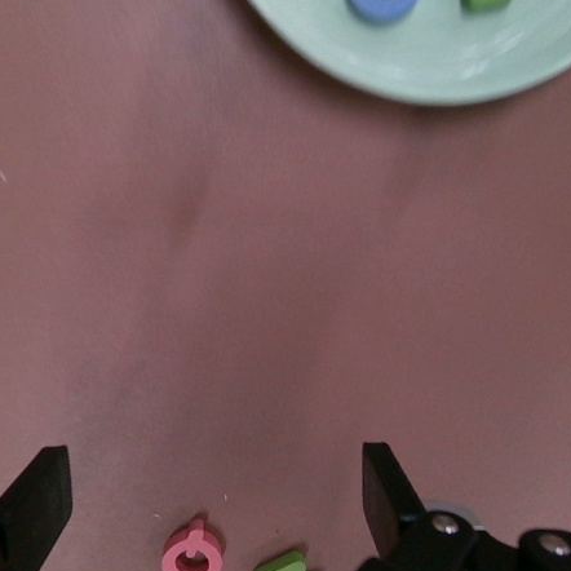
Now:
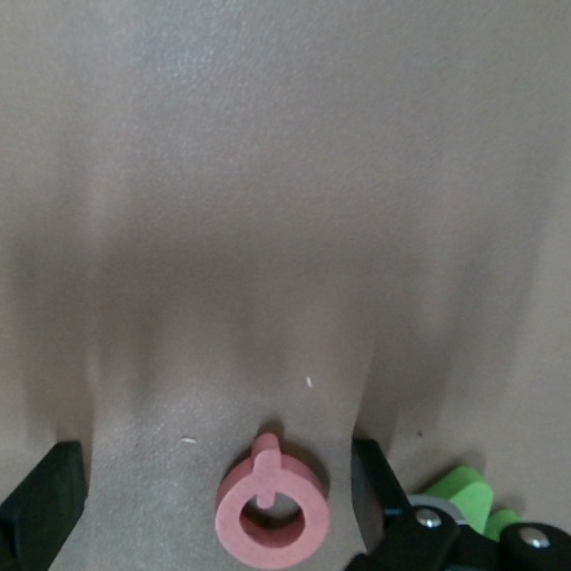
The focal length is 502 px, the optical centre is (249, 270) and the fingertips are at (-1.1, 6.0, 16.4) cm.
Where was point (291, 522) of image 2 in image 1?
[201, 565]
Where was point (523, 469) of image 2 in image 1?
[326, 556]
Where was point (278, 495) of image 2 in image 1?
[197, 552]
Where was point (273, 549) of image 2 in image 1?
out of view
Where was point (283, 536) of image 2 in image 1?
out of view
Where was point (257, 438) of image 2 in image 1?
[192, 521]
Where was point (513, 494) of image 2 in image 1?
[318, 567]
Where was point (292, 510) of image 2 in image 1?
[203, 560]
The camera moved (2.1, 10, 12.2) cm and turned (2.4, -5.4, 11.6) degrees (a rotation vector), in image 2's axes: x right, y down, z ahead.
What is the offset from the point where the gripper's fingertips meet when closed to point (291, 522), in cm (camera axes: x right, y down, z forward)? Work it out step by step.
Match in image 1: (201, 565)
Lens distortion: small
Corrected for the turn = (201, 565) rotated by (-2.4, 5.4, -11.6) degrees = (312, 593)
Parallax in y = 593 − 522 = 71 px
Pixels from centre = 593 − 270 = 323 px
Depth = (focal length × move down − pixels from centre × move ahead) / parallax = (502 × 10 − 323 × 12.2) / 71 = (5020 − 3940.6) / 71 = 1079.4 / 71 = 15.2 cm
Right of the camera = (x − centre x) × depth / focal length = (291 − 249) × 15.2 / 502 = 1.3 cm
Down from the camera = (y − centre y) × depth / focal length = (522 − 270) × 15.2 / 502 = 7.6 cm
Offset = (right, down, depth) − fingertips = (1.3, 7.6, 15.2) − (-1.1, 6.0, 16.4) = (2.4, 1.6, -1.2) cm
Would closing now pinch that exact spot? maybe
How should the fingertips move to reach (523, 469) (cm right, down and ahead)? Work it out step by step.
Match in image 1: (326, 556)
Lens distortion: small
Corrected for the turn = (326, 556) rotated by (-2.4, 5.4, -11.6) degrees = (439, 565)
Parallax in y = 565 − 469 = 96 px
Pixels from centre = 565 − 270 = 295 px
Depth = (focal length × move down − pixels from centre × move ahead) / parallax = (502 × 10 − 295 × 12.2) / 96 = (5020 − 3599) / 96 = 1421 / 96 = 14.8 cm
Right of the camera = (x − centre x) × depth / focal length = (523 − 249) × 14.8 / 502 = 8.1 cm
Down from the camera = (y − centre y) × depth / focal length = (469 − 270) × 14.8 / 502 = 5.9 cm
Offset = (right, down, depth) − fingertips = (8.1, 5.9, 14.8) − (-1.1, 6.0, 16.4) = (9.2, -0.1, -1.6) cm
Would closing now pinch that exact spot? no
